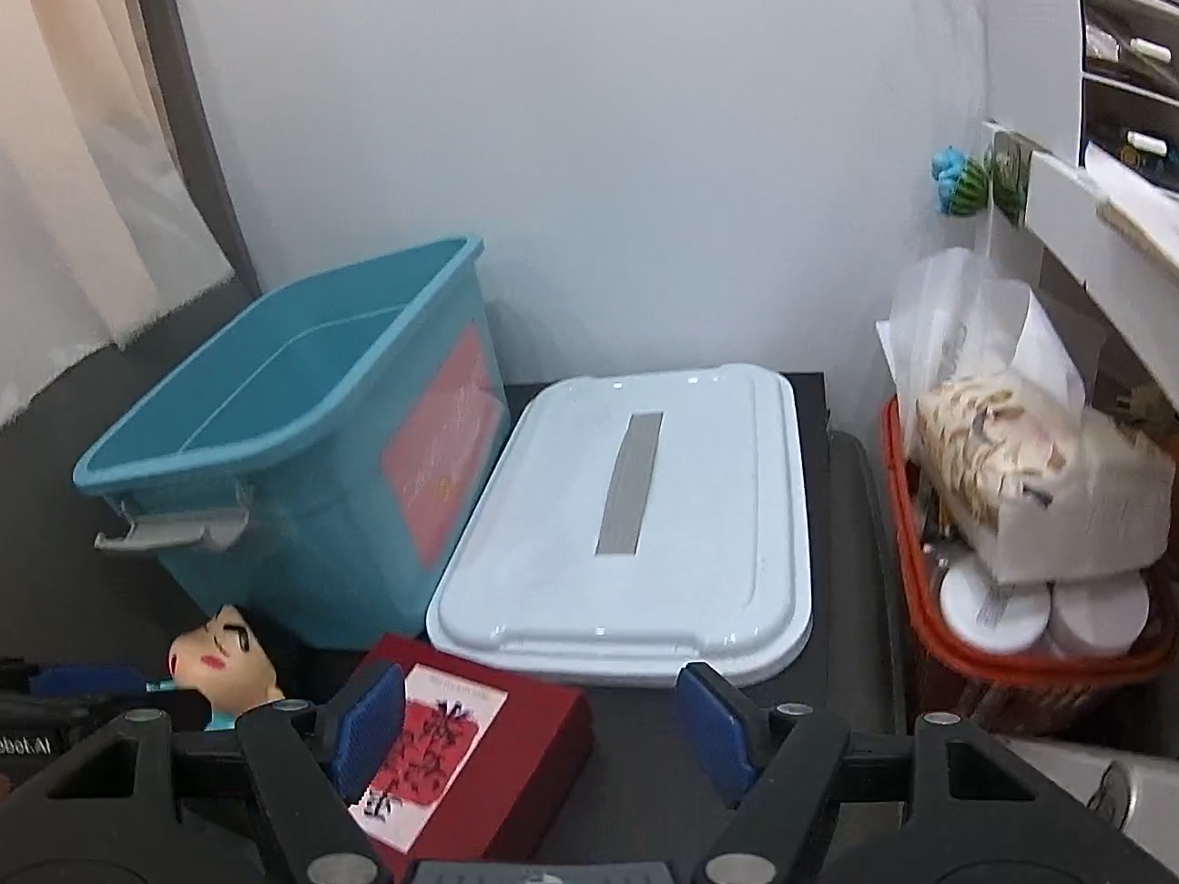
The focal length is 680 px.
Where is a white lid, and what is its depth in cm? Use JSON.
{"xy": [713, 582], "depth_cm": 32.4}
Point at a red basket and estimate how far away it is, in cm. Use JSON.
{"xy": [1041, 705], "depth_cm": 23.9}
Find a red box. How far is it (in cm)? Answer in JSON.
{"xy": [500, 804], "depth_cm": 23.5}
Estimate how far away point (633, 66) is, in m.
0.38
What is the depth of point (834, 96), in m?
0.35
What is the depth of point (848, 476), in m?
0.45
